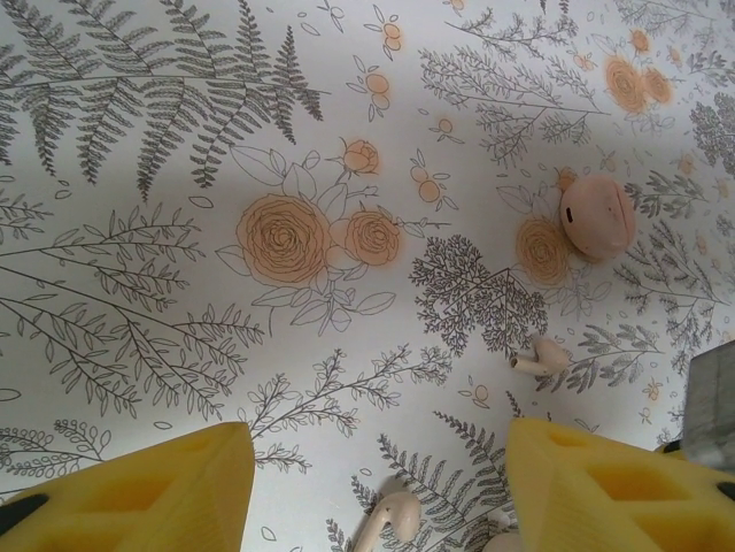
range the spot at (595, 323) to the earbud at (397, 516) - 0.161 m
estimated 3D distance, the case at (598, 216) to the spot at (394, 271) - 0.129 m
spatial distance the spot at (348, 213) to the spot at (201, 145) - 0.068 m
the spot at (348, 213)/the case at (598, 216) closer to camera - The spot at (348, 213)
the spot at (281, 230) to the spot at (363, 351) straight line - 0.062 m
